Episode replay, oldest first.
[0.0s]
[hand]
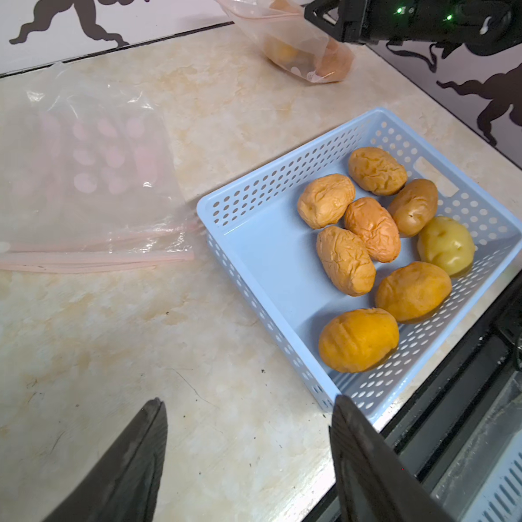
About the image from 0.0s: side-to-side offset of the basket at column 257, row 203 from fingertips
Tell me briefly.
Should be 1.8 cm to the right.

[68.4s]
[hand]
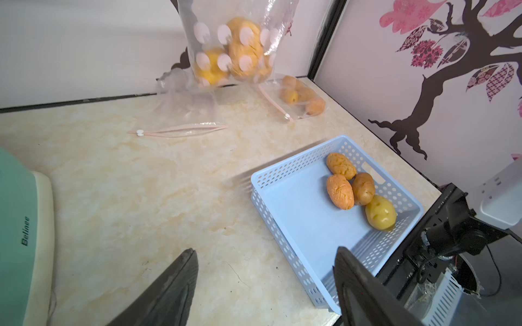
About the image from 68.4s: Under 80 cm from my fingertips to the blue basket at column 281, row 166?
Yes

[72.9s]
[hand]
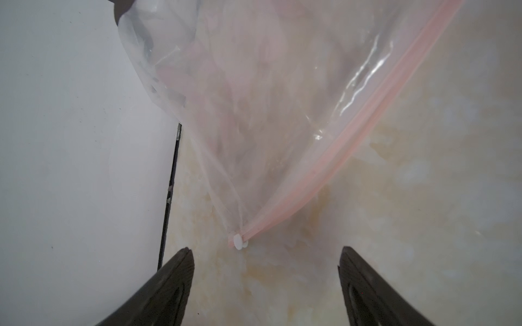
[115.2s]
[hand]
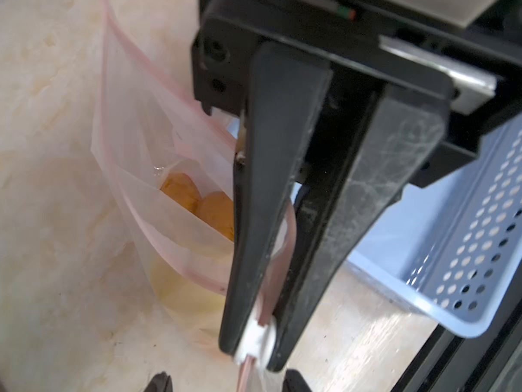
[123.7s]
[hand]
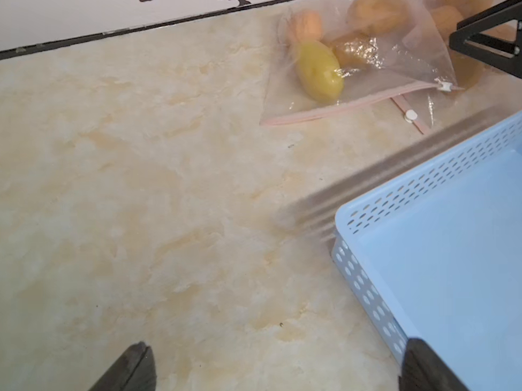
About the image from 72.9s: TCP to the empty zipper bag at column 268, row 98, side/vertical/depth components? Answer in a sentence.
It's 0.5 cm to the right, 5.7 cm up and 10.6 cm forward.

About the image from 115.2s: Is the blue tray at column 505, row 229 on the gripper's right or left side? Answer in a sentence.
For the blue tray at column 505, row 229, it's right.

